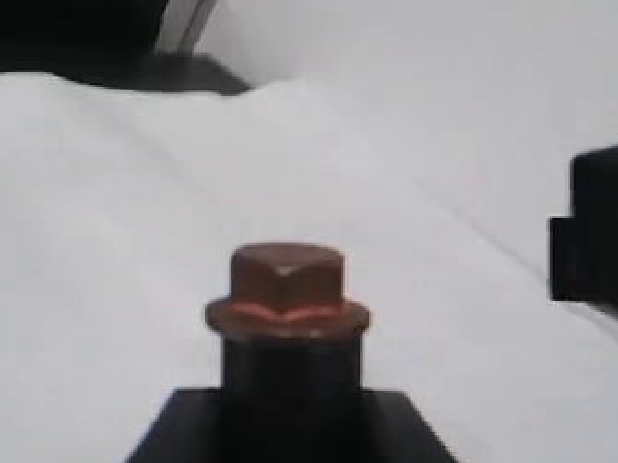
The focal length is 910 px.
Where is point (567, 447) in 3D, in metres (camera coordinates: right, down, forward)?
(0.147, 0.123, 0.531)

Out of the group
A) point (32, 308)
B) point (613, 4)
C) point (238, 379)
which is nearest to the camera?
point (238, 379)

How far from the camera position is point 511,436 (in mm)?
511

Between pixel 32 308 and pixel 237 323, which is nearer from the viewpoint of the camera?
pixel 237 323

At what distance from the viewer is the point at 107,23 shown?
78.6cm

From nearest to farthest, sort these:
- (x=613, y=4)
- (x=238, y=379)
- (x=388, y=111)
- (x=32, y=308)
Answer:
(x=238, y=379) < (x=32, y=308) < (x=613, y=4) < (x=388, y=111)

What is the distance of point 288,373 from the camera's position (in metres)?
0.10

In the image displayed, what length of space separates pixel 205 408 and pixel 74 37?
2.273 ft

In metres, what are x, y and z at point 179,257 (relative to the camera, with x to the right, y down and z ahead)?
(-0.072, 0.014, 0.502)

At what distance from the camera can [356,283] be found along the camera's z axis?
58.0cm

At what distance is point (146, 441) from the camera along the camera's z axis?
99 mm

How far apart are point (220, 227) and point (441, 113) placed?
0.898 feet

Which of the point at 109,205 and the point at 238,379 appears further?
the point at 109,205

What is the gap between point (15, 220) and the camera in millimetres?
454

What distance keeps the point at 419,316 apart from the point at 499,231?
0.600 feet

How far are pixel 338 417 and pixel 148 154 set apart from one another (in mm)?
506

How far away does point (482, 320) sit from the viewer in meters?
0.63

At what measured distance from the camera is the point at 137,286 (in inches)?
18.03

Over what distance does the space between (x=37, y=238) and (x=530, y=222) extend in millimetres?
411

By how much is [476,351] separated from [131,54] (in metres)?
0.39

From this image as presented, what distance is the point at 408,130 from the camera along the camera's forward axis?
0.77 metres

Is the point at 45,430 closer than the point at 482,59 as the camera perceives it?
Yes

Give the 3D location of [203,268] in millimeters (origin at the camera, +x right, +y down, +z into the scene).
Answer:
(-58, 21, 504)
